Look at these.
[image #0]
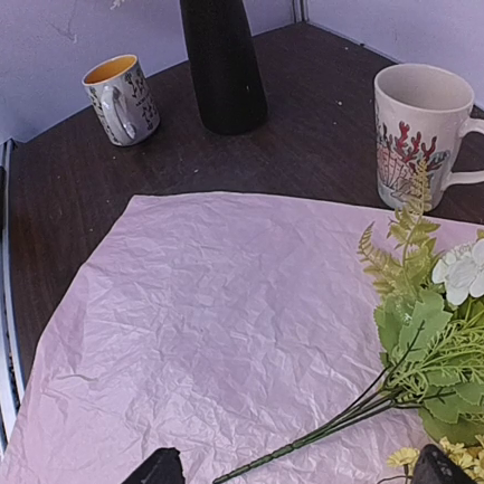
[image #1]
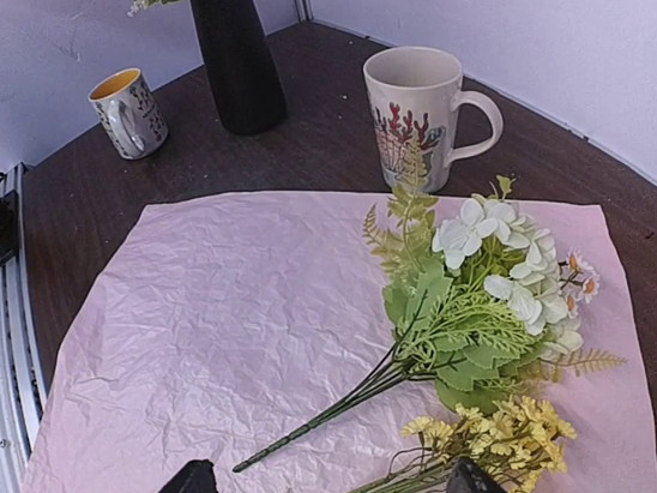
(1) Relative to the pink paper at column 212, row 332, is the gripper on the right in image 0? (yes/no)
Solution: yes
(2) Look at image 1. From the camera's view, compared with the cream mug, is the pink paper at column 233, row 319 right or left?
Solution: left
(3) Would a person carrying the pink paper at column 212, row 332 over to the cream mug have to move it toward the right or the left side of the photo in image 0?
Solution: right
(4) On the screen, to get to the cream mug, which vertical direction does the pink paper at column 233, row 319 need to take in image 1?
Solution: up
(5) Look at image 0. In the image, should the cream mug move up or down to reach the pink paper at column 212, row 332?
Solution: down
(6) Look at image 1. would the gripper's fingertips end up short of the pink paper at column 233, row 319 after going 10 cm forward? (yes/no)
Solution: yes
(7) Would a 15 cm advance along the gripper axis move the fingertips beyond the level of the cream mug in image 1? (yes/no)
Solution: no
